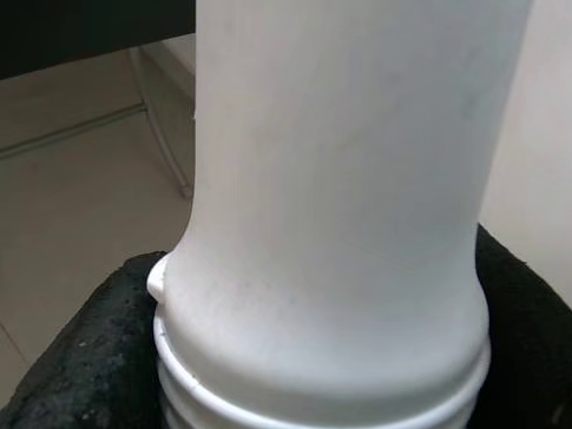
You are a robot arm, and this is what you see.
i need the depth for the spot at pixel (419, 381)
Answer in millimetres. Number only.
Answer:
57
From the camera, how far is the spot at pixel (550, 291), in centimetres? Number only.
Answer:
6.8
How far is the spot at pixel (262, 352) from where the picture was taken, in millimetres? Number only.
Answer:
57
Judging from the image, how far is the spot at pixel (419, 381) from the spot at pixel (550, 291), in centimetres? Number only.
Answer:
2.5
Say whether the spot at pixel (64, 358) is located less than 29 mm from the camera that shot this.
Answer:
No
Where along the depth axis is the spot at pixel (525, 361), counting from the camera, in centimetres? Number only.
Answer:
6.2
